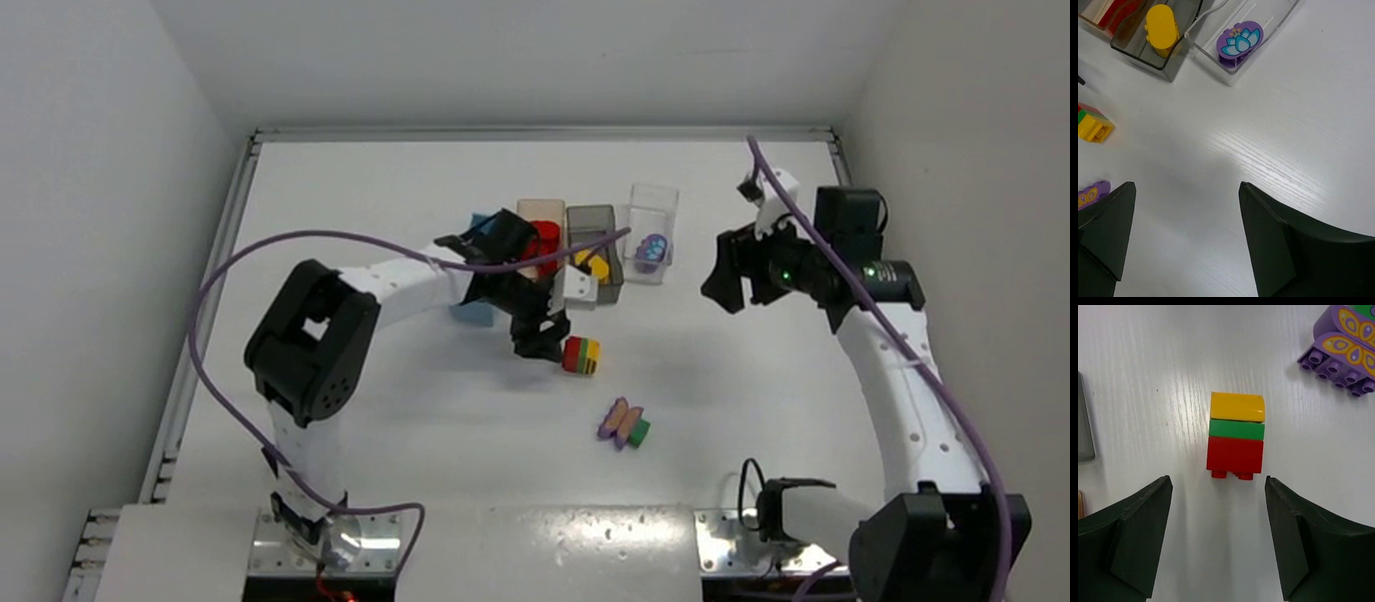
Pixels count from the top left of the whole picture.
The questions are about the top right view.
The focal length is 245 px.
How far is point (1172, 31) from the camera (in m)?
0.327
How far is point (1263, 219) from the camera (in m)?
0.100
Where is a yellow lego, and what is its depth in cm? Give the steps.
Position in the image: (1161, 28)
Edge pixels: (1146, 31), (1177, 25)
Size in pixels = √((1177 - 1146)² + (31 - 25)²) = 32 px
Real size ≈ 4.2 cm
Distance from the camera = focal length · real size / size in pixels = 245 · 4.2 / 32 = 32.2 cm
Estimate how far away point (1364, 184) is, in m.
0.321
